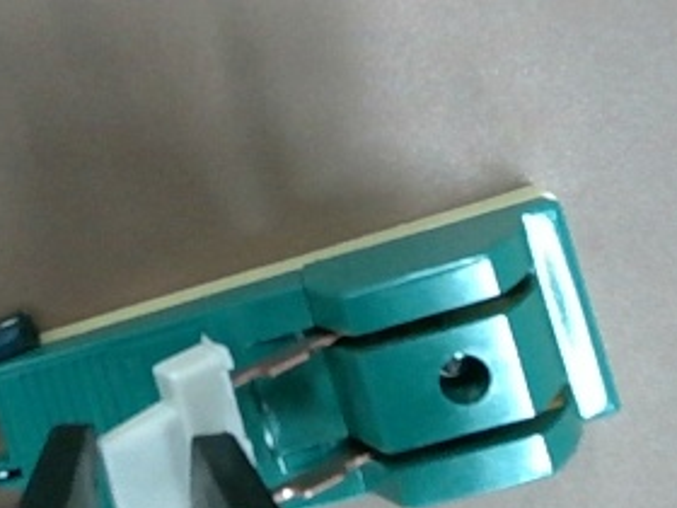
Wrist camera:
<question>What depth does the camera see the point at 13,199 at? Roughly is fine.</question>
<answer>roughly 21 centimetres</answer>
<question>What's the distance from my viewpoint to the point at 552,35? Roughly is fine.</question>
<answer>roughly 21 centimetres</answer>
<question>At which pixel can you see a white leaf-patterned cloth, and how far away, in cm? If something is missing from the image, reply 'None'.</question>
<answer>None</answer>
